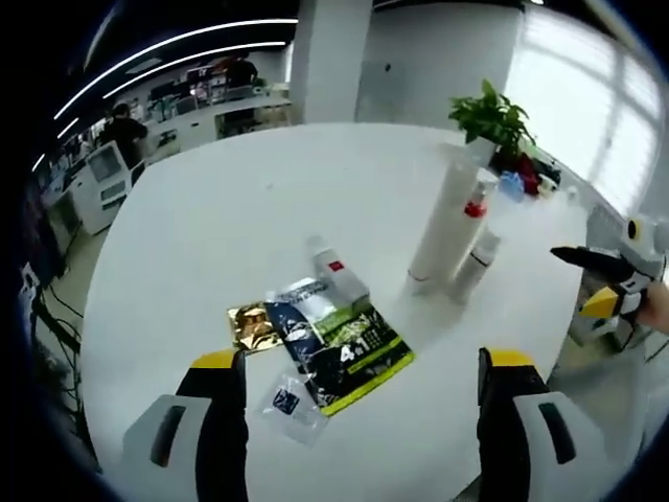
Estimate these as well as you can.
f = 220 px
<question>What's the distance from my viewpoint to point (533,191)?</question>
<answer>66.2 centimetres</answer>
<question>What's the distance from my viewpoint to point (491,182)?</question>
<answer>20.0 centimetres</answer>
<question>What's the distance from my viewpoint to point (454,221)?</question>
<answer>20.5 centimetres</answer>
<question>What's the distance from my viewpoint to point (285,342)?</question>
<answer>21.8 centimetres</answer>
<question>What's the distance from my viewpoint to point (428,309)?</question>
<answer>27.0 centimetres</answer>
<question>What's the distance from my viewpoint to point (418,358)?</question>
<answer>22.2 centimetres</answer>
